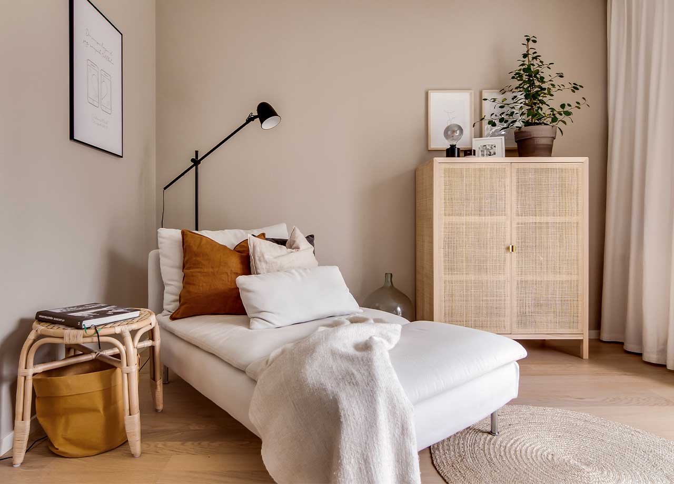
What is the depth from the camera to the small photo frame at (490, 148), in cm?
285.7
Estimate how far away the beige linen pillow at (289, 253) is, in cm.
209.6
